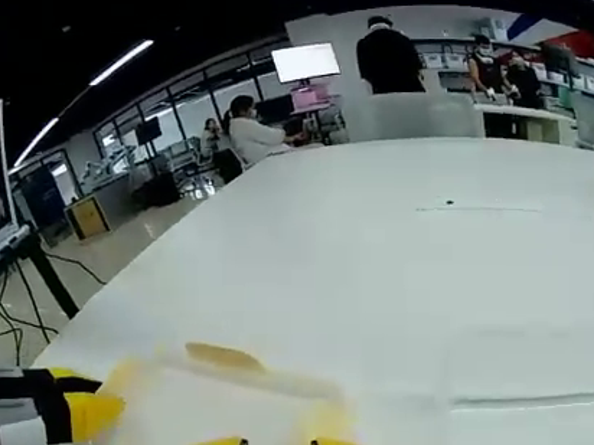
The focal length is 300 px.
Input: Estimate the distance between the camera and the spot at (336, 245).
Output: 33.9 cm
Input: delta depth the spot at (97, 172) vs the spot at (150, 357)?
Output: 393.2 cm
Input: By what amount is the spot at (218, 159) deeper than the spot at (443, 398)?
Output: 418.3 cm
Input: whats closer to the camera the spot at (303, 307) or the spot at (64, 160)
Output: the spot at (303, 307)
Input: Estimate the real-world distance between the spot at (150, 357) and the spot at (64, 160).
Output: 639.9 cm
